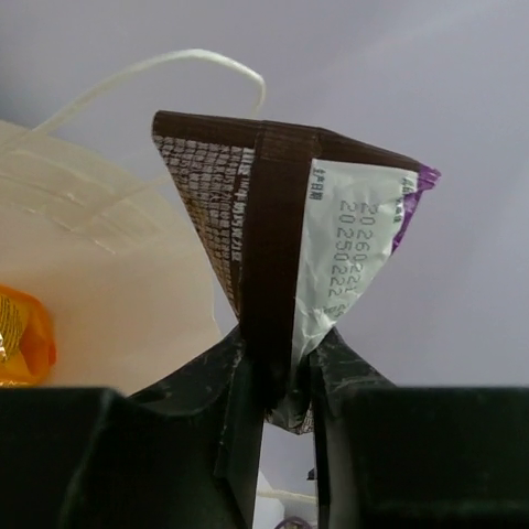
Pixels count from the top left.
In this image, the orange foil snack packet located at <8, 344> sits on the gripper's left.
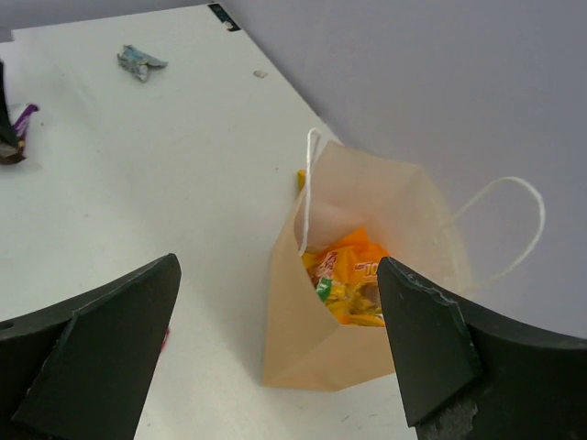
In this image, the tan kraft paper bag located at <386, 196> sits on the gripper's right.
